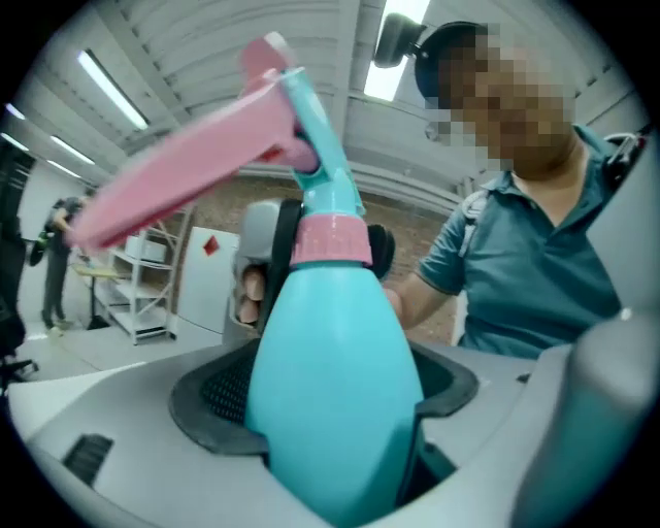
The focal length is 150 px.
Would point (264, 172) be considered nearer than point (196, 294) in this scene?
No

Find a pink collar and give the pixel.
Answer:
(330, 243)

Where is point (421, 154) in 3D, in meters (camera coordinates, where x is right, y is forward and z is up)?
(1.069, 1.421, 1.272)

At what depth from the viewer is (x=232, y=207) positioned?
1827 mm

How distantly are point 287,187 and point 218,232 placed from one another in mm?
1100

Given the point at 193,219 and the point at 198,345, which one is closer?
the point at 198,345

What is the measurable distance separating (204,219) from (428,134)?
2.689 meters

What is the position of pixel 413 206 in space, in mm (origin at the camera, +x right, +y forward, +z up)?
(1149, 1898, 783)

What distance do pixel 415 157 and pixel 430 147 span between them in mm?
222

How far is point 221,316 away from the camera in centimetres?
109.0

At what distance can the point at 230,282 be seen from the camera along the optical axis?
1131 millimetres

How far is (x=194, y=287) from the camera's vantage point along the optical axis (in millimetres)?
1099

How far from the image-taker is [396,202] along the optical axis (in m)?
1.894

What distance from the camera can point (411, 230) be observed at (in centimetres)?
185.2

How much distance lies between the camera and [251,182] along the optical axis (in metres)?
1.875

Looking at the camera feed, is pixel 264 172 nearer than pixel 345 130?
No

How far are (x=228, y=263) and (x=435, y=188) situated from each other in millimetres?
2257

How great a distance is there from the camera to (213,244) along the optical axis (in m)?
1.147
